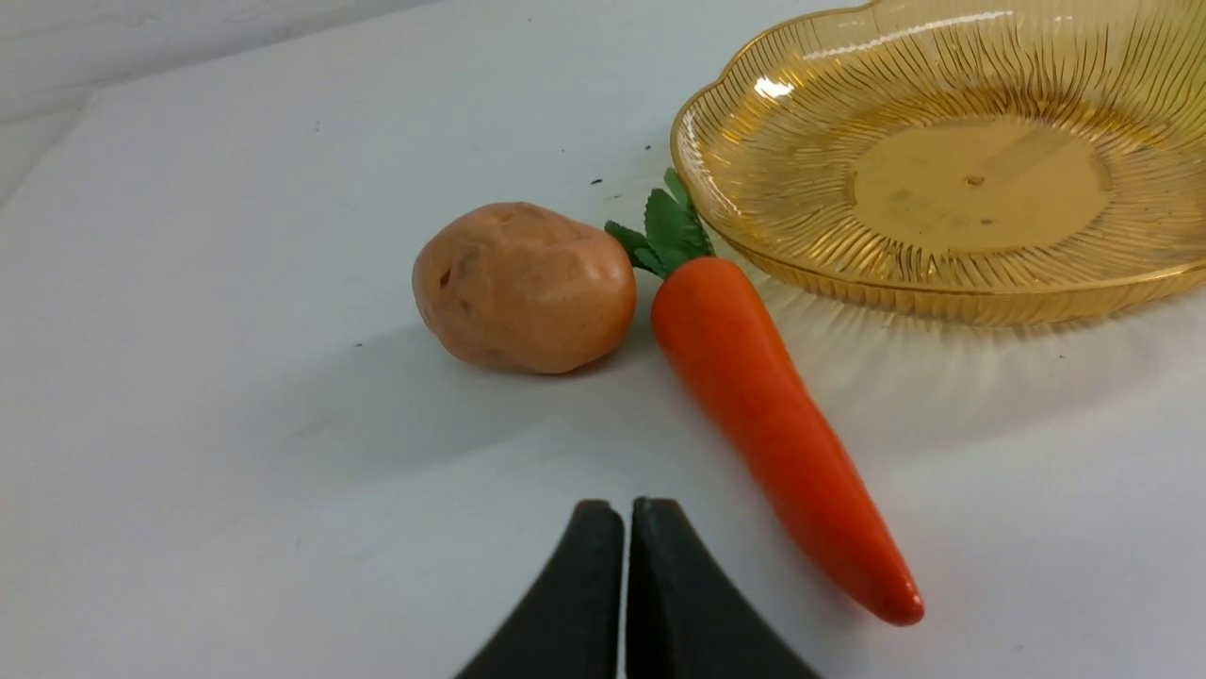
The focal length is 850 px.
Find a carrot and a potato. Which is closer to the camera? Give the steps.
Carrot: at (774, 414), depth ≈ 26.2 cm
Potato: at (524, 287), depth ≈ 29.8 cm
Depths: 26.2 < 29.8
Closer: carrot
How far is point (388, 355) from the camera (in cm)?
36.5
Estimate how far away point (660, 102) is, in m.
0.50
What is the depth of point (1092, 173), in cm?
36.7
